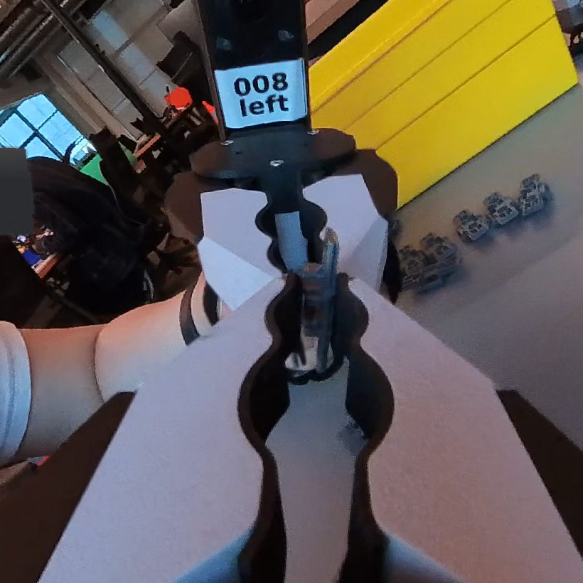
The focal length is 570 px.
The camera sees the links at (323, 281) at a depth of 13.9 centimetres.
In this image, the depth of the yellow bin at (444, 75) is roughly 39.1 centimetres.
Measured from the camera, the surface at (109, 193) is 335.8 centimetres away.
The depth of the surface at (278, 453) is 30.8 centimetres.
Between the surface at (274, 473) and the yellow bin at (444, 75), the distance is 37.0 centimetres.
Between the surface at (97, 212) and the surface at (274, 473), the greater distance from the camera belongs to the surface at (97, 212).
